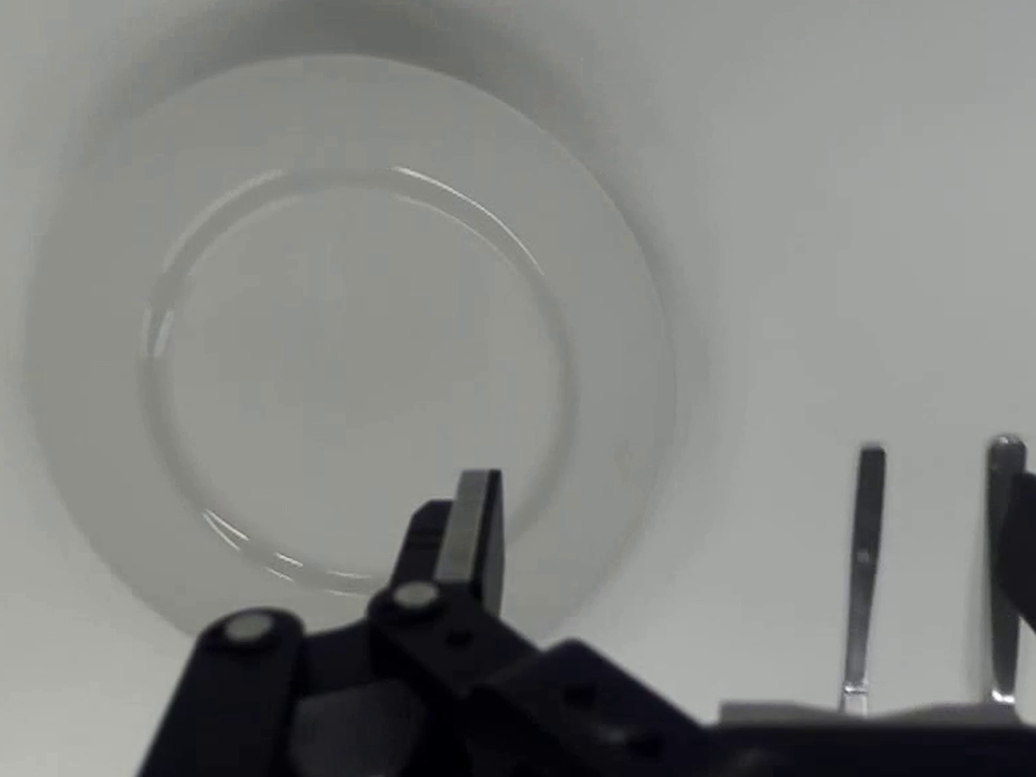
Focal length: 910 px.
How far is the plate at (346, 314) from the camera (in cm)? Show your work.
Physical size ≈ 25.3 cm
Edge pixels: (27, 342), (669, 345)
Size in pixels = √((669 - 27)² + (345 - 342)²) = 642 px
Distance from the camera = focal length · physical size / size in pixels = 910 · 25.3 / 642 = 35.9 cm
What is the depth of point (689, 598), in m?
0.403
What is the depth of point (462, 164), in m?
0.352
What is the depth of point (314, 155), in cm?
35.2
